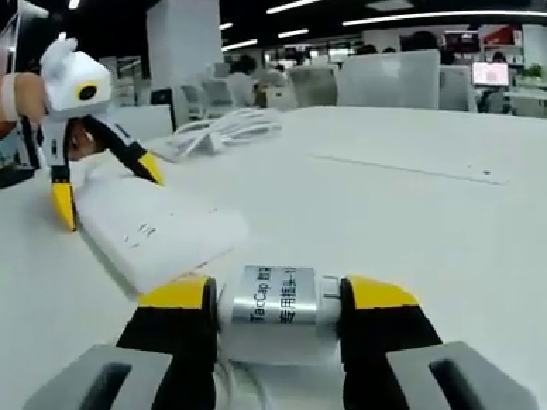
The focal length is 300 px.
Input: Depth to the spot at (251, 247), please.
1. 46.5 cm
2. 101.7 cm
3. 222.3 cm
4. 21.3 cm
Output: 4. 21.3 cm
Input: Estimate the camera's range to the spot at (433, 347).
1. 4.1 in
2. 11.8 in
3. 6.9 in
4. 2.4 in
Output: 4. 2.4 in
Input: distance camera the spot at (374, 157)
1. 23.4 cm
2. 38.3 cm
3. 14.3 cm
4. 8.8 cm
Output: 2. 38.3 cm
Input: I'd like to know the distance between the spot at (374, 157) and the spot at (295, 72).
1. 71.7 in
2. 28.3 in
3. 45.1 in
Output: 1. 71.7 in
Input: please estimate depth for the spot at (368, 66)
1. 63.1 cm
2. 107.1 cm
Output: 2. 107.1 cm
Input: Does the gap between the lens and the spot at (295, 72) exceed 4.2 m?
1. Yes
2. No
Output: 2. No
